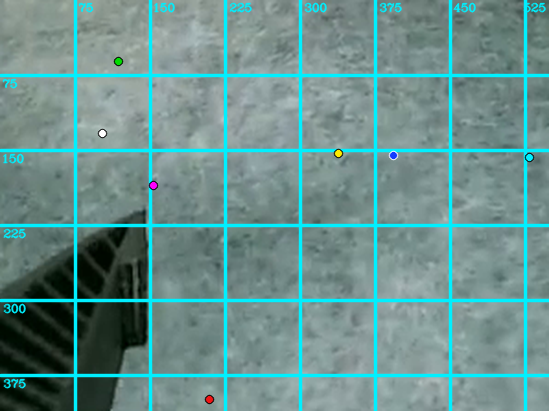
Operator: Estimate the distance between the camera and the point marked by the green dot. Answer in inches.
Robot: Looks like 8.8 inches.
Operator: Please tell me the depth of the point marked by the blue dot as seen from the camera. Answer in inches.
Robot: That's 7.9 inches.
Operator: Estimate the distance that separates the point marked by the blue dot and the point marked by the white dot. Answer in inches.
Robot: Close to 3.0 inches.
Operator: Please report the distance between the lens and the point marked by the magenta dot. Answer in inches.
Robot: About 8.3 inches from the camera.
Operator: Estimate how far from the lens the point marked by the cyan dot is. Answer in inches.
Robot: 7.6 inches from the camera.
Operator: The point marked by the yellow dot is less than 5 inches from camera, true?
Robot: No
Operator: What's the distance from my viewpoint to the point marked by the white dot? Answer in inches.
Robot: 8.6 inches or so.
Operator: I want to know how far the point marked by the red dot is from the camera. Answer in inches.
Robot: That's 7.6 inches.
